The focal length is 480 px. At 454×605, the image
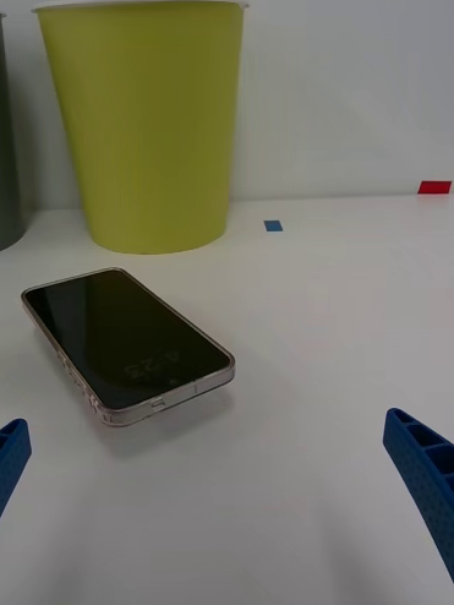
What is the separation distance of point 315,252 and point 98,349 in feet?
0.945

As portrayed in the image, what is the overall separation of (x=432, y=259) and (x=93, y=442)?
1.227 ft

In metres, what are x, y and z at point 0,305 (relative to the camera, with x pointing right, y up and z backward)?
(-0.194, -0.003, -0.403)

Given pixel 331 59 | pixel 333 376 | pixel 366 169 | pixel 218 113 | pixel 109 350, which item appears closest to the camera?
pixel 109 350

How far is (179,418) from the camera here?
0.282m

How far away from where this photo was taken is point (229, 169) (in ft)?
1.701

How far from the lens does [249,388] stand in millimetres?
306

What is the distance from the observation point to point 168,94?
41.4 centimetres

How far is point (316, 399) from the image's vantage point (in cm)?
29.7

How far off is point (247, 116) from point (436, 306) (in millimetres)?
345

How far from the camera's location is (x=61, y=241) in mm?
532

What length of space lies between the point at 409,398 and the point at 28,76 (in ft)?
1.769

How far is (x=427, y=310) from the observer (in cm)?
39.2

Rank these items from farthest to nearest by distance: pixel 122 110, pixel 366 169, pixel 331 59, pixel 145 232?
pixel 366 169
pixel 331 59
pixel 145 232
pixel 122 110

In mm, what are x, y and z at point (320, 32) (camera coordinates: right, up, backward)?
(110, 319, -559)

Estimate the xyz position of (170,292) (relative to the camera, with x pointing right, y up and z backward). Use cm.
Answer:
(-5.0, 0.9, -42.2)

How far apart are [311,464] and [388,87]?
0.521m

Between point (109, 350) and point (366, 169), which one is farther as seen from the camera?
point (366, 169)

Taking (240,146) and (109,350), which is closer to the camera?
(109,350)

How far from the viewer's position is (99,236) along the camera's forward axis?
513mm

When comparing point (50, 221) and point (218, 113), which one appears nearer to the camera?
point (218, 113)

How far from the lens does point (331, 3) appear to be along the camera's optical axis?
1.785 ft

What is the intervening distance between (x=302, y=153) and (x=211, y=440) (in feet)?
1.542
